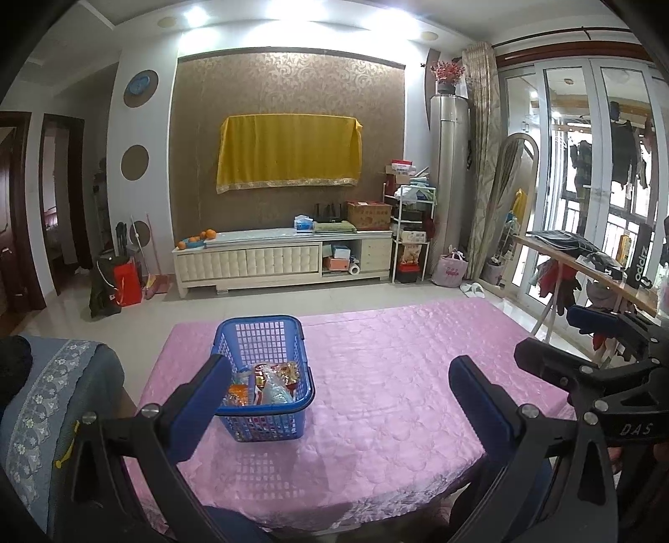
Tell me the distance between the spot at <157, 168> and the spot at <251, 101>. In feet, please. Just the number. 3.0
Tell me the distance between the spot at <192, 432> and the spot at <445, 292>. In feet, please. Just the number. 7.0
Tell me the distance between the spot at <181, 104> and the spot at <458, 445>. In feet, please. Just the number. 8.2
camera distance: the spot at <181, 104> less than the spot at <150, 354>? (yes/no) no
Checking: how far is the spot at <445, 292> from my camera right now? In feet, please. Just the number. 6.5
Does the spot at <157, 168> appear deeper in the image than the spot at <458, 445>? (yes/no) yes
